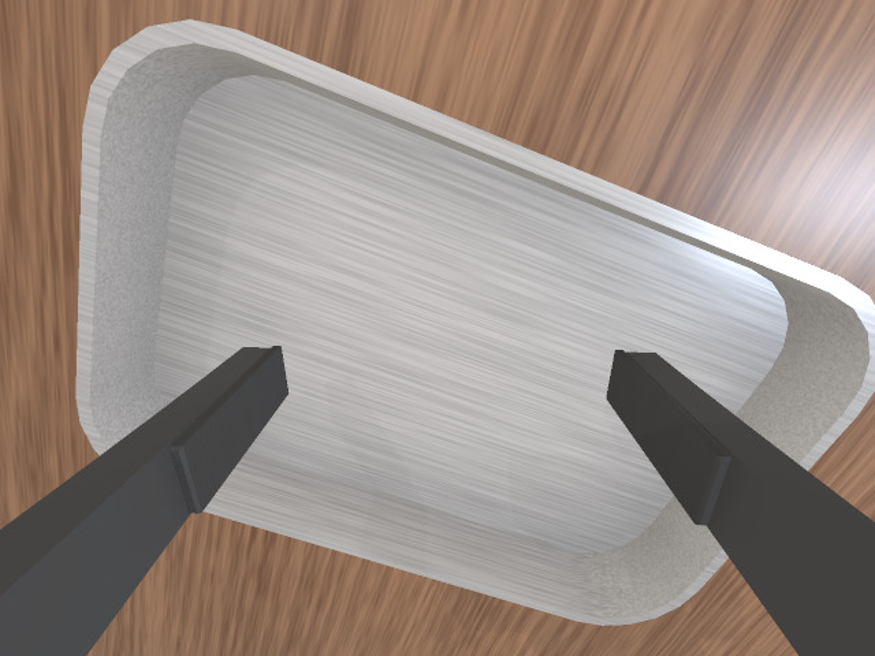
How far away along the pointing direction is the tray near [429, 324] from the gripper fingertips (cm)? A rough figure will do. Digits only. 2
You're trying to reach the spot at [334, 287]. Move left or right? left
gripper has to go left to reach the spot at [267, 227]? yes
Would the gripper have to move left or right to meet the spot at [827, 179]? right
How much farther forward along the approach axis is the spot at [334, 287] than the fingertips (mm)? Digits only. 23
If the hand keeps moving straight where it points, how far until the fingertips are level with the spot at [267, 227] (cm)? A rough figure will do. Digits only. 2
